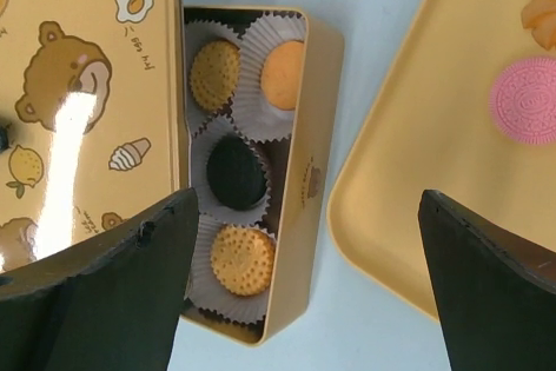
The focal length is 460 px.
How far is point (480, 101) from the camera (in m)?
0.25
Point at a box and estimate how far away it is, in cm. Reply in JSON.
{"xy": [318, 97], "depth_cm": 26.3}
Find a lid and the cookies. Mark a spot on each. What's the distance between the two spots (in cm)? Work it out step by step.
Lid: at (59, 108), depth: about 23.4 cm
Cookies: at (536, 100), depth: about 23.0 cm
Gap across the image: about 24.2 cm
Depth gap = 23.4 - 23.0 = 0.4 cm
Total distance = sqrt(gap across the image^2 + depth gap^2) = sqrt(24.2^2 + 0.4^2) = 24.2 cm
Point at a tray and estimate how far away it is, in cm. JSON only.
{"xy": [395, 179], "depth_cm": 26.8}
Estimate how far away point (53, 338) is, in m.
0.07
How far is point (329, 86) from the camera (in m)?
0.27
